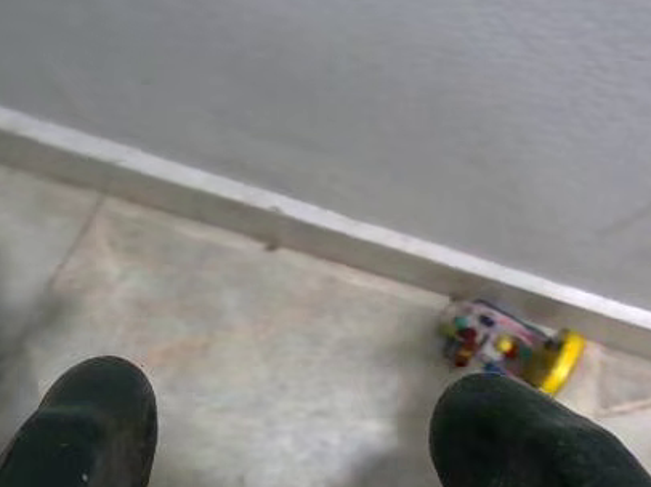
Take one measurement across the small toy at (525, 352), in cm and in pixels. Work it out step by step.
Physical span ≈ 13.3 cm
Endpoints: (441, 324), (573, 368)
Span in the image = √((573 − 441)² + (368 − 324)²) = 139 px
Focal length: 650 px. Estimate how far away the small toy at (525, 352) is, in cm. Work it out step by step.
Distance from the camera = focal length × physical span ÷ span in the image = 650 × 13.3 ÷ 139 = 62.2 cm
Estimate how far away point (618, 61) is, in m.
0.318
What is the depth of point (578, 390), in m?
0.687
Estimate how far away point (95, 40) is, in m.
0.425
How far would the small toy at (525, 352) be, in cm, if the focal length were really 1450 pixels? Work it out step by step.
Distance from the camera = focal length × physical span ÷ span in the image = 1450 × 13.3 ÷ 139 = 138.7 cm
